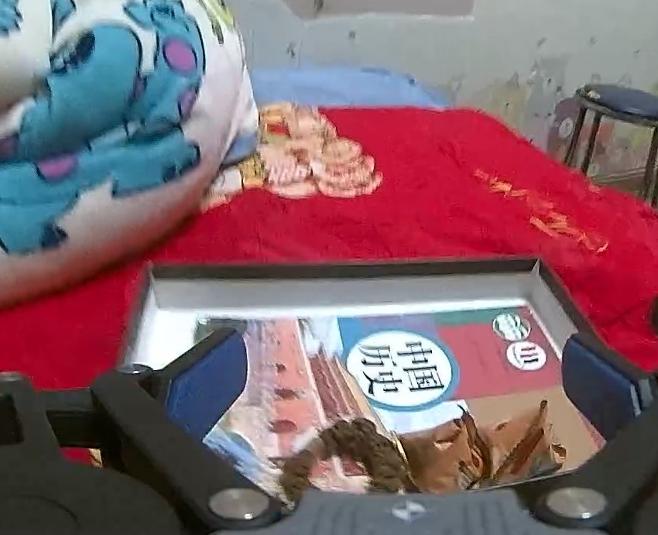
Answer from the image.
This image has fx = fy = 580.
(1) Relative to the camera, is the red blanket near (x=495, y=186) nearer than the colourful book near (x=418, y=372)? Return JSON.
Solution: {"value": false}
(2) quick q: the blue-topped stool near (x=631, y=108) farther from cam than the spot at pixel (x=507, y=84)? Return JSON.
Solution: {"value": false}
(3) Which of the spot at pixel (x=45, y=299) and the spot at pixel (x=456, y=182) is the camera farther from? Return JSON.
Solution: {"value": "spot at pixel (x=456, y=182)"}
